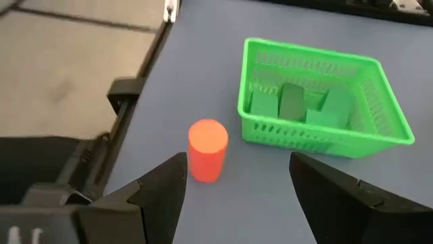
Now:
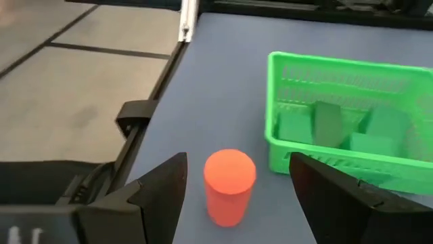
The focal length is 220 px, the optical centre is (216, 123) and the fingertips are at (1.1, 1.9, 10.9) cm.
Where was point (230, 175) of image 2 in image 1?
[208, 139]
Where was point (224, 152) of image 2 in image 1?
[203, 122]
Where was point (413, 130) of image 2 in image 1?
[358, 109]
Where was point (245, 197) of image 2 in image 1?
[220, 157]
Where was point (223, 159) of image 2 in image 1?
[203, 127]
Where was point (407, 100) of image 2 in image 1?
[356, 85]
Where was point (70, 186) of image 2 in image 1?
[77, 150]
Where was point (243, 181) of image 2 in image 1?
[218, 144]
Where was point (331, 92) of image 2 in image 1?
[296, 75]
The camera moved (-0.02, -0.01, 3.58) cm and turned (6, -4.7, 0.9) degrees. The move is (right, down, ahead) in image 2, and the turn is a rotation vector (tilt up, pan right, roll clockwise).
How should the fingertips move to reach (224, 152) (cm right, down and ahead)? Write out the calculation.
In image 1: (203, 122)
Lens distortion: small
Without the rotation = (203, 122) rotated by (-6, 4.7, -0.9) degrees = (221, 145)
Disparity in y = 145 - 152 = -7 px, too small to triangulate
Depth by eye: about 13.2 cm
Right of the camera = (x - centre x) * depth / focal length = (224 - 216) * 13.2 / 220 = 0.5 cm
Down from the camera = (y - centre y) * depth / focal length = (152 - 123) * 13.2 / 220 = 1.7 cm
From the fingertips = (right, down, depth) - fingertips = (0.5, 1.7, 13.2) - (1.1, 1.9, 10.9) = (-0.6, -0.2, 2.3) cm
Between the fingers? no
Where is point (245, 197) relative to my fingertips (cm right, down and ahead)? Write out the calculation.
In image 1: (220, 157)
Lens distortion: small
Without the rotation = (220, 157) rotated by (-6, 4.7, -0.9) degrees = (239, 181)
Disparity in y = 181 - 197 = -16 px
Pixels from centre = 181 - 123 = 58 px
Depth = (focal length * move down - pixels from centre * move ahead) / disparity = (220 * (-0.01) - 58 * 3.58) / (-16) = (-2.2 - 207.64) / (-16) = -209.84 / (-16) = 13.1 cm
Right of the camera = (x - centre x) * depth / focal length = (245 - 216) * 13.1 / 220 = 1.7 cm
Down from the camera = (y - centre y) * depth / focal length = (197 - 123) * 13.1 / 220 = 4.4 cm
From the fingertips = (right, down, depth) - fingertips = (1.7, 4.4, 13.1) - (1.1, 1.9, 10.9) = (0.6, 2.5, 2.2) cm
Between the fingers? no
